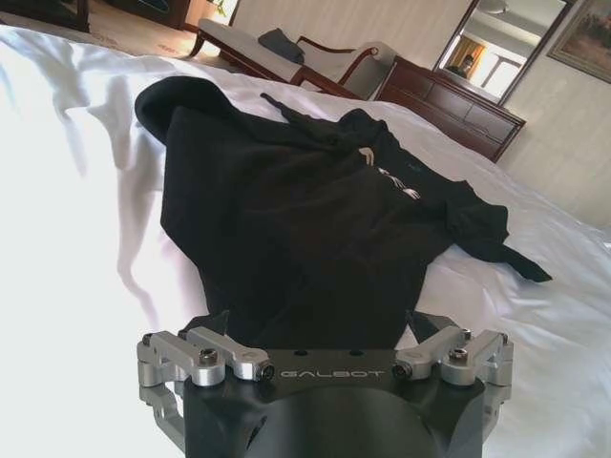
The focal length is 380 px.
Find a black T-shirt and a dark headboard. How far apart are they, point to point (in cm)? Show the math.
Black T-shirt: pixel (310, 223), depth ~ 34.9 cm
Dark headboard: pixel (465, 116), depth ~ 296.3 cm
Difference in the image plane ~ 158.2 cm
Depth difference = 296.3 - 34.9 = 261.4 cm
Total distance = sqrt(difference in the image plane**2 + depth difference**2) = sqrt(158.2**2 + 261.4**2) = 305.5 cm
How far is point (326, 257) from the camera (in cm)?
31.5
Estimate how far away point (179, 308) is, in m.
0.265
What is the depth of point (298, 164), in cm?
45.6
